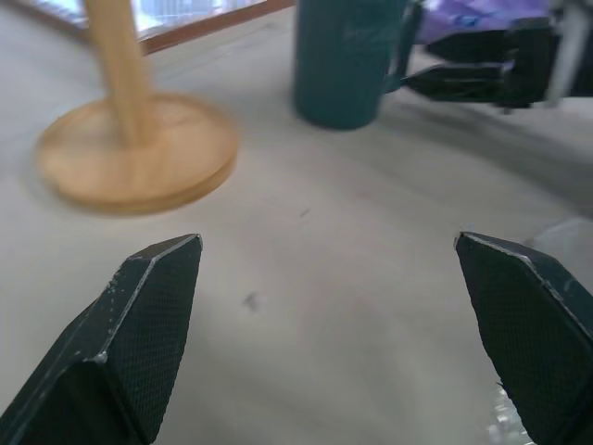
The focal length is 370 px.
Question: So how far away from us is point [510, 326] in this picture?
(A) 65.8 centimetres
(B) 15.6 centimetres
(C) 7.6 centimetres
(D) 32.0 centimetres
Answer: C

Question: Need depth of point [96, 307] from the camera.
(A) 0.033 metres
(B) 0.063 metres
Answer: B

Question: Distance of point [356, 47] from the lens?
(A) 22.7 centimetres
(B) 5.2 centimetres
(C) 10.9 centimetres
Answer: A

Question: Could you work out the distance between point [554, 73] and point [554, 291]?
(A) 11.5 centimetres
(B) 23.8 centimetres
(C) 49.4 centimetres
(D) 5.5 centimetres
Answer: B

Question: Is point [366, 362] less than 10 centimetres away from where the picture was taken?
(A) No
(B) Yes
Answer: A

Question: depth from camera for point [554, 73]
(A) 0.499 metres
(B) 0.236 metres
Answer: B

